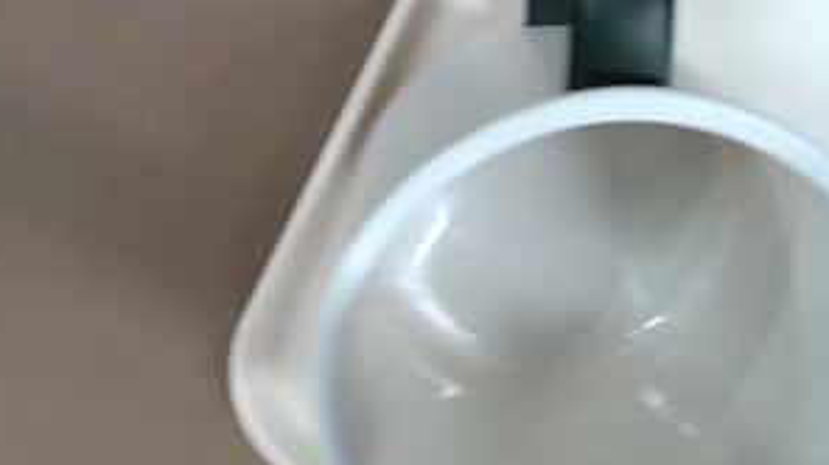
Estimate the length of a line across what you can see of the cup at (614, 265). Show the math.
Physical size ≈ 8.5 cm
Endpoints: (335, 459), (800, 137)
Apparent size = sqrt((800 - 335)^2 + (459 - 137)^2) = 566 px
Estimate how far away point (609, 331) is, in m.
0.252
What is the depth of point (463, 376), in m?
0.243
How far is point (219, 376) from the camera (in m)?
0.269
